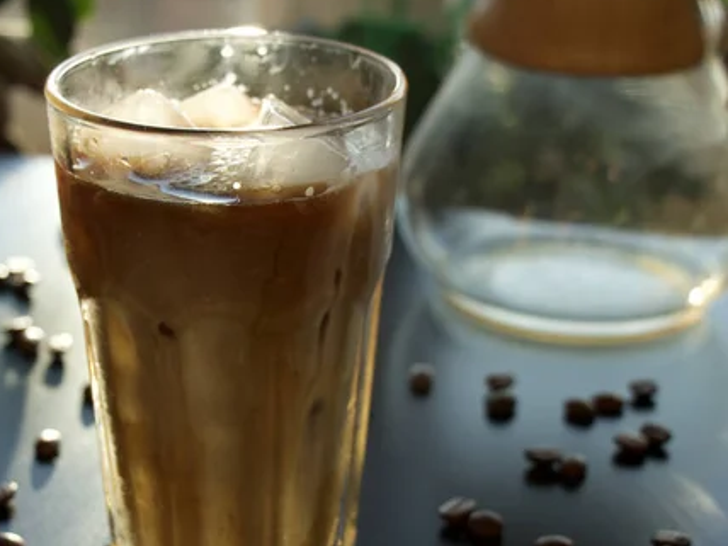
Physically, the glass rim is about eighty-eight millimetres in length.
From the glass rim at pixel column 225, row 133 to the tall drinking glass at pixel column 227, row 305 it is forty-five millimetres.
The camera is separated from the glass rim by four hundred thirty-nine millimetres.
